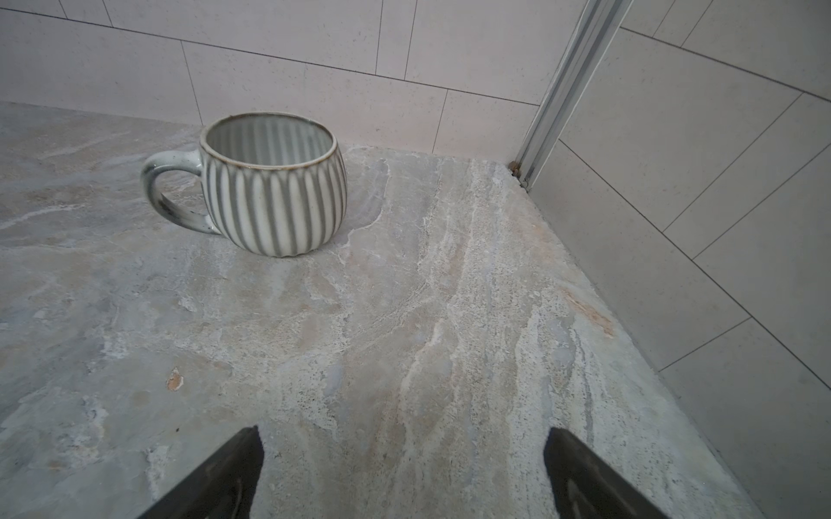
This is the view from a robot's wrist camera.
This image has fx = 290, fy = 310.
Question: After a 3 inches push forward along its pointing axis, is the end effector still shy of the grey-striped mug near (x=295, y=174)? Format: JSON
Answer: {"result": true}

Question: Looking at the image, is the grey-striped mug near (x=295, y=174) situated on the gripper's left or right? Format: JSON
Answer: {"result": "left"}

